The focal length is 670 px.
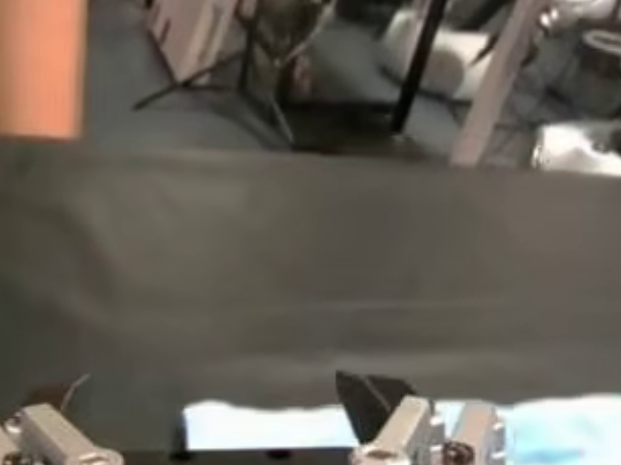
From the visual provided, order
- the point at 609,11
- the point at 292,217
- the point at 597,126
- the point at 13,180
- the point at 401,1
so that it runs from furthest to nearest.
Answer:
the point at 401,1 → the point at 597,126 → the point at 609,11 → the point at 292,217 → the point at 13,180

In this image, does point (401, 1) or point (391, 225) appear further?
point (401, 1)

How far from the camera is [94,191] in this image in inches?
14.80

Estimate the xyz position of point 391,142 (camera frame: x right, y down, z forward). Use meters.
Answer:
(0.272, -0.319, 2.440)

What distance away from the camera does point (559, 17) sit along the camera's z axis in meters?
1.960

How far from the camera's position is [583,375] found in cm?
35.6

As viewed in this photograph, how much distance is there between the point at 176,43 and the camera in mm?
2560

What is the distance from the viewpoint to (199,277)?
1.112ft

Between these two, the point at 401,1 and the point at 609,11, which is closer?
the point at 609,11

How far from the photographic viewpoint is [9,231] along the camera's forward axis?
329mm

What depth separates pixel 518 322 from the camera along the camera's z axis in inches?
14.90

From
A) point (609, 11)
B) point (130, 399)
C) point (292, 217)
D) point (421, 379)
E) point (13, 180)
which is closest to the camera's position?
point (130, 399)

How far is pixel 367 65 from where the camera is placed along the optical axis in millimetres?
3153

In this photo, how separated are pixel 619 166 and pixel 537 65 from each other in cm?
163.4

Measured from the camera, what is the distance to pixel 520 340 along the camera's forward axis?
1.200 ft

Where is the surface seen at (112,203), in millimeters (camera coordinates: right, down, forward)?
(-115, -17, 371)

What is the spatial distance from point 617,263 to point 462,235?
0.100 meters

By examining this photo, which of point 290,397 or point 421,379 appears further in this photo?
point 421,379

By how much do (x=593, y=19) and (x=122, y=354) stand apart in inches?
79.09

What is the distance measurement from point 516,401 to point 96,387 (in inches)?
7.61

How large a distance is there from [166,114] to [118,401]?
2.085m

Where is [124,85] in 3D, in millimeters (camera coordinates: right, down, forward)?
(-685, -539, 2362)

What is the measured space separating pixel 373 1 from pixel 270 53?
5.618 feet
